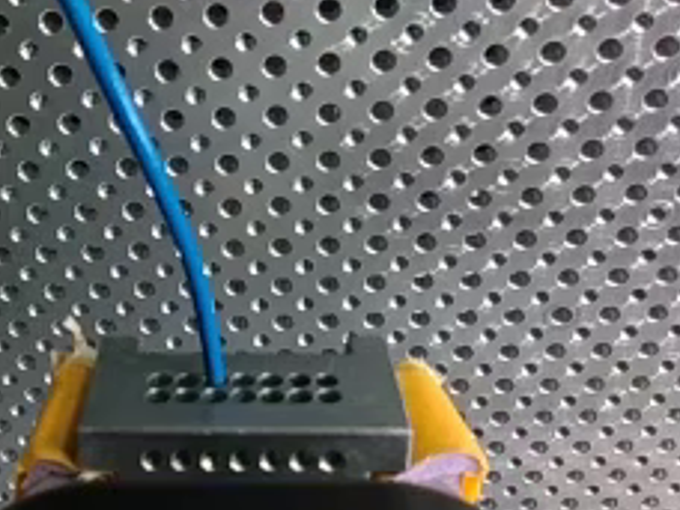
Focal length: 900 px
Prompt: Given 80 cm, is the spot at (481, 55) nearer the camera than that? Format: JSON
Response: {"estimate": true}

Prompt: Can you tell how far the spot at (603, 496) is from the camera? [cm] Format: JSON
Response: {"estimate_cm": 47.4}

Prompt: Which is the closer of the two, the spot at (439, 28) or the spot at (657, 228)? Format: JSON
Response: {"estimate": "spot at (439, 28)"}

